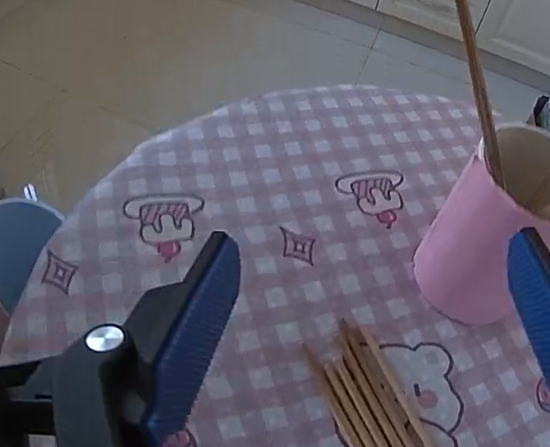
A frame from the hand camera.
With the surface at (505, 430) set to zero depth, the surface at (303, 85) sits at 129cm.
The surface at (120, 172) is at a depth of 34cm.
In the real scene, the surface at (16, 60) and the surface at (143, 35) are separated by 45cm, point to point.
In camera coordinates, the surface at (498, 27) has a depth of 166cm.
